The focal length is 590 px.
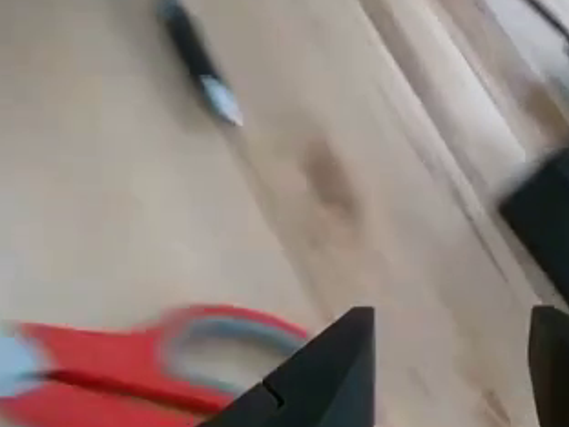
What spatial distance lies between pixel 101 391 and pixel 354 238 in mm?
101

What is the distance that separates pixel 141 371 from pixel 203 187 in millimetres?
71

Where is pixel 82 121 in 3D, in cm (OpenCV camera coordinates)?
(-6.7, -3.1, 22.0)

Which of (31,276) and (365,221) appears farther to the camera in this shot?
(365,221)

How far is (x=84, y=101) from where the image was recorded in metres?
0.225

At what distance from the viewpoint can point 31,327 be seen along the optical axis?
174mm

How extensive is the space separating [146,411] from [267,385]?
0.354 ft

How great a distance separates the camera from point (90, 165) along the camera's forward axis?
213mm

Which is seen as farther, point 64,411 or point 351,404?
point 64,411

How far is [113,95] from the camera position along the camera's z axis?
229 millimetres

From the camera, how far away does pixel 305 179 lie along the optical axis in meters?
0.233

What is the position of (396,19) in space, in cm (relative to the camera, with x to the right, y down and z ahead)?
(5.8, -9.9, 29.9)

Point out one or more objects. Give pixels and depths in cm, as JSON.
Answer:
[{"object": "scissors", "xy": [50, 364], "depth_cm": 17.2}]

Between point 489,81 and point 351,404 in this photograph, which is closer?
point 351,404

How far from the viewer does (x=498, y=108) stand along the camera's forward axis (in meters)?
0.288

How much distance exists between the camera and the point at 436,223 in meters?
0.240

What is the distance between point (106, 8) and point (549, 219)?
7.81 inches

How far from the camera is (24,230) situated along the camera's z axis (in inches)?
7.68
